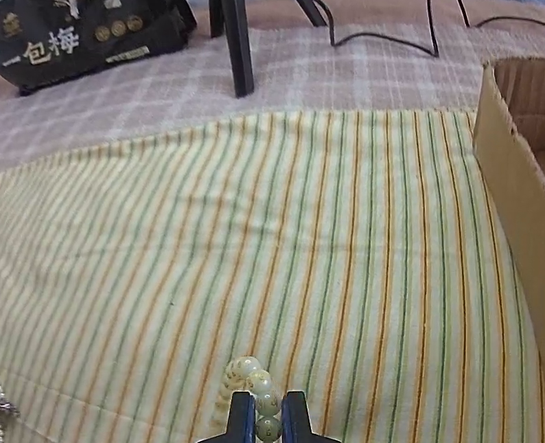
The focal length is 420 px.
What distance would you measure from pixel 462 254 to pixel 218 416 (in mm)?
135

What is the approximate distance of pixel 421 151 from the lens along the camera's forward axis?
24.1 centimetres

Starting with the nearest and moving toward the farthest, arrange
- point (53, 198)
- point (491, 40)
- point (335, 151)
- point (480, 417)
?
point (480, 417)
point (335, 151)
point (53, 198)
point (491, 40)

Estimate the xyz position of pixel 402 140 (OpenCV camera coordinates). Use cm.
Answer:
(7.9, -5.2, 25.0)

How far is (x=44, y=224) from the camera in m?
0.26

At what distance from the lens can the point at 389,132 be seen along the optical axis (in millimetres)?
255

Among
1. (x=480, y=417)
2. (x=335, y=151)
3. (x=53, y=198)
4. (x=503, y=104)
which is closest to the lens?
(x=480, y=417)

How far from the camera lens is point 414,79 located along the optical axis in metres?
0.30

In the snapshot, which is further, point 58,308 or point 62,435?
point 58,308

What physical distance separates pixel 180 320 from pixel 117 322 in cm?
3.5

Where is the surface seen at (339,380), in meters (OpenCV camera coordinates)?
(0.028, 0.064, 0.162)

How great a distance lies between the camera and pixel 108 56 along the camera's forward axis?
402mm

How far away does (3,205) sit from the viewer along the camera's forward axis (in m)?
0.29

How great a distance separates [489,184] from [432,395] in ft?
0.39

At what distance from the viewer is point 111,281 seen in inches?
8.60

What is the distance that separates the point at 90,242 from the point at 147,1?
0.26 metres

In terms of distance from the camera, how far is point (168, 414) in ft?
0.54

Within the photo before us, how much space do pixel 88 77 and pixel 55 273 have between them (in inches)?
10.67

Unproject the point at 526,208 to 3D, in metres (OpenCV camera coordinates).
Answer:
(0.106, -0.010, 0.155)

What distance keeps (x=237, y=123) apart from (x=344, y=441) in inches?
8.15

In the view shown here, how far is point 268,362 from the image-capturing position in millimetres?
174

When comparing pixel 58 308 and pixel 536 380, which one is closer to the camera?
pixel 536 380
